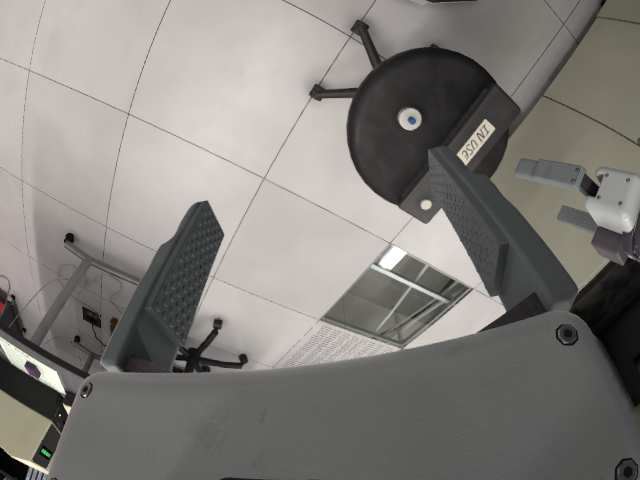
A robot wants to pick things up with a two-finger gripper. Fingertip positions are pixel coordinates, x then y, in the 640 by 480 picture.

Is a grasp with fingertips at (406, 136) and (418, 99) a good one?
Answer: Yes

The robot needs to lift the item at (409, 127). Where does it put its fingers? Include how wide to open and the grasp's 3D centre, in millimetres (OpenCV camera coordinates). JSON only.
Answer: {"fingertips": [[396, 129], [420, 105]], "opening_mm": 60, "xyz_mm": [152, -210, 500]}

